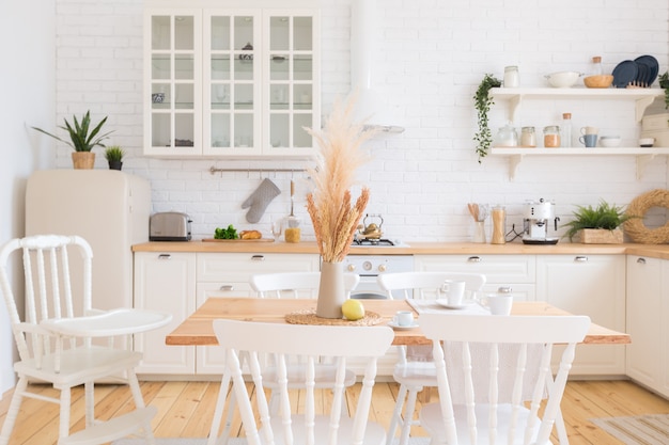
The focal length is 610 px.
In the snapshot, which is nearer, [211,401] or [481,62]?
[211,401]

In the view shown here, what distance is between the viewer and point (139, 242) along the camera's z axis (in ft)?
13.4

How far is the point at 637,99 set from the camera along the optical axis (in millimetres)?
4539

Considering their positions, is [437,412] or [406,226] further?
[406,226]

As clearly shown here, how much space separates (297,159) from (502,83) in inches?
64.2

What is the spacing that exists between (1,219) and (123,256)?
0.74 metres

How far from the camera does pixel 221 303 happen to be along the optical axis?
253 centimetres

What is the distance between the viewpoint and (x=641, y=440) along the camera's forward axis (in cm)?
303

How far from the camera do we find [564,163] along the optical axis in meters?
4.61

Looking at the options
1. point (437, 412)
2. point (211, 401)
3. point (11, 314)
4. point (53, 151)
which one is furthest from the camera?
point (53, 151)

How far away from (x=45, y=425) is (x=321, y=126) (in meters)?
2.57

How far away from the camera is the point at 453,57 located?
4586 millimetres

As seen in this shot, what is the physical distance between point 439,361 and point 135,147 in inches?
139

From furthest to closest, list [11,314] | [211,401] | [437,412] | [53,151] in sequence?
[53,151], [211,401], [11,314], [437,412]

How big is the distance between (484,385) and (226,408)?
1.98 m

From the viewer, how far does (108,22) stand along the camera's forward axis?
452cm

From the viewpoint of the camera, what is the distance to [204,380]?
4047 mm

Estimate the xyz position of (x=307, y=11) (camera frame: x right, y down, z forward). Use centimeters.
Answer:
(-19, -145, 419)

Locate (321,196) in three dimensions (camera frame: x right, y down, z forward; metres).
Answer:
(-0.04, -0.08, 1.99)

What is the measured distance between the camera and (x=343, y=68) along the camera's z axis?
180 inches

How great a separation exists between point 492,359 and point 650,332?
2610 mm

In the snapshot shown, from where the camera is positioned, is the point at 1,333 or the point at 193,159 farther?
the point at 193,159

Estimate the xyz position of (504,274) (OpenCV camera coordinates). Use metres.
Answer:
(1.11, 0.34, 3.98)
